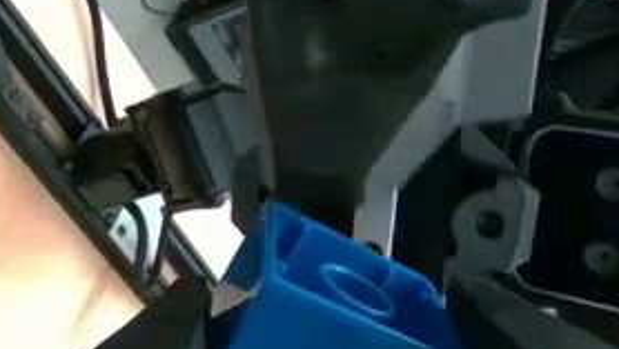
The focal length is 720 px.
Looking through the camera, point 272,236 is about 4.0 inches away.
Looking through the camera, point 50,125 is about 20.9 inches away.
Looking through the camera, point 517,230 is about 7.0 inches away.
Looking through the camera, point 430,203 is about 7.0 inches away.
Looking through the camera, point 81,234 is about 22.0 inches away.
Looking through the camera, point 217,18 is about 90.5 inches away.
